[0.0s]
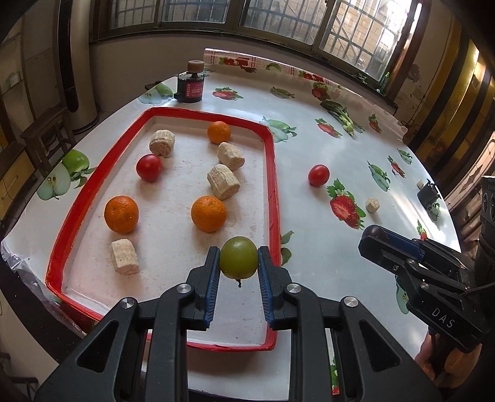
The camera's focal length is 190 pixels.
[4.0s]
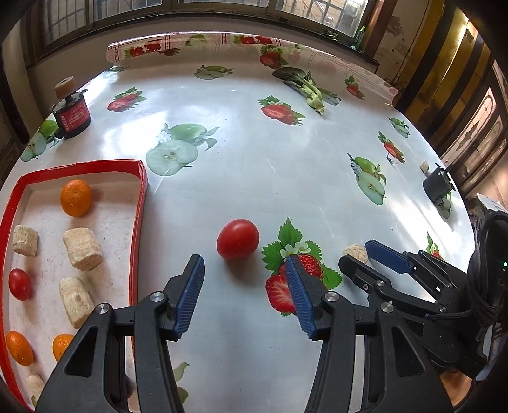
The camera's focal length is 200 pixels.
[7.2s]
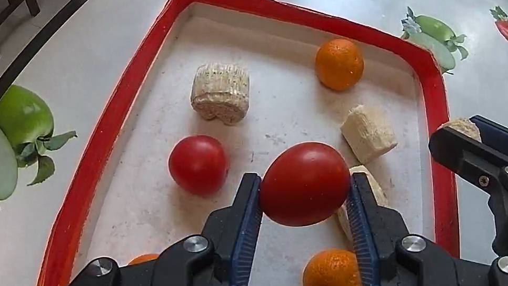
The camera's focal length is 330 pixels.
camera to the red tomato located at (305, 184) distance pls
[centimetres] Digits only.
10.5
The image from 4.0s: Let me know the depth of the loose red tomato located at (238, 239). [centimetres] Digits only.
14.0
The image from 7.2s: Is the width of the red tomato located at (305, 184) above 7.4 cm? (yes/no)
No
